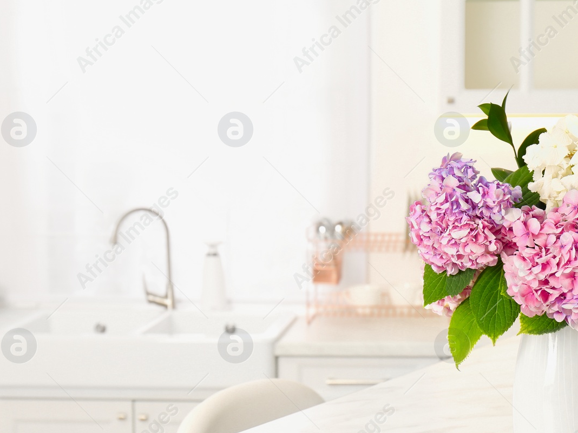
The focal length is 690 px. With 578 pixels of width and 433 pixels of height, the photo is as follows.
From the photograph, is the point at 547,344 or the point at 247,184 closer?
the point at 547,344

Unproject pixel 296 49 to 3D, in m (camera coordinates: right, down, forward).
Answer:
(0.03, -0.61, 2.56)

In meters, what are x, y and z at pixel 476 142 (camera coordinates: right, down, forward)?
(0.67, -0.26, 2.42)

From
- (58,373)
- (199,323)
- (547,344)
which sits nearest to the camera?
(547,344)

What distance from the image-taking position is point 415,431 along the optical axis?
3.26 feet

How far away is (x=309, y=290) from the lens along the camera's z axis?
2.53 meters

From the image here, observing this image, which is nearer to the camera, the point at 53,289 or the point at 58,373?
the point at 58,373

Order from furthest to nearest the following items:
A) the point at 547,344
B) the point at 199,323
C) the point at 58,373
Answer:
the point at 199,323, the point at 58,373, the point at 547,344

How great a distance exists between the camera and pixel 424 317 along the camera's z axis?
2.36 metres

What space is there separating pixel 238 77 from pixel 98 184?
2.18 ft

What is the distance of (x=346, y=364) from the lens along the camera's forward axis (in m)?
2.03

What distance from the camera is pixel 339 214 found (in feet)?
8.37

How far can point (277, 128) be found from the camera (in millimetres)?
2589

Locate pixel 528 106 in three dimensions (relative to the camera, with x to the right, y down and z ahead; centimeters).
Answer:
(75, -35, 212)

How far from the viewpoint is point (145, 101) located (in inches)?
105

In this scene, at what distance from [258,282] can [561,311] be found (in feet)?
6.35

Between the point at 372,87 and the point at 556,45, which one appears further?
the point at 372,87

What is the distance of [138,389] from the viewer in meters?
2.08

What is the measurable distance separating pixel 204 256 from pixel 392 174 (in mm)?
759

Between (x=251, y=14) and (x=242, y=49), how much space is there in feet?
0.43

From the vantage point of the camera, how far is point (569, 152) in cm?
76

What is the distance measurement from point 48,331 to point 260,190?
0.91 m

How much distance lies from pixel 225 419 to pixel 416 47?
174cm
